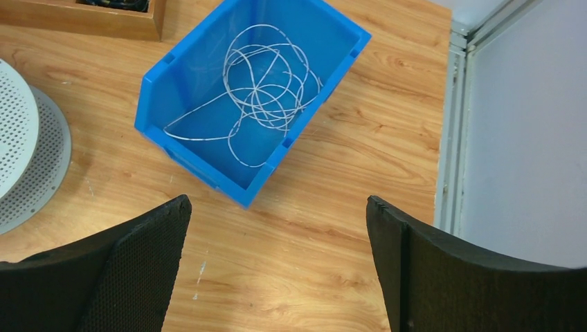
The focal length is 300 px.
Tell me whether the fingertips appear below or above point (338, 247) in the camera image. above
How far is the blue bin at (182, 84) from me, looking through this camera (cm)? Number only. 33.0
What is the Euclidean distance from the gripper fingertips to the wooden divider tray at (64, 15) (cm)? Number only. 40.0
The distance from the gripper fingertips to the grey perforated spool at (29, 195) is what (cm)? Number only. 32.7
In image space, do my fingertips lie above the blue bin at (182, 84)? no
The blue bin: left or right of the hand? left
